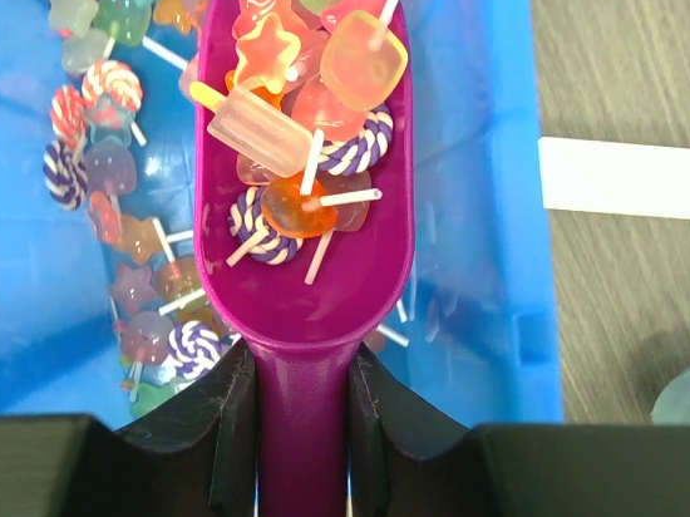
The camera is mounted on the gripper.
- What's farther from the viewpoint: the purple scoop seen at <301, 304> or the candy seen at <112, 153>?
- The candy
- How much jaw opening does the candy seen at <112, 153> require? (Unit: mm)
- 19 mm
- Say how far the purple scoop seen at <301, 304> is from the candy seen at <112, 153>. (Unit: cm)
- 11.9 cm
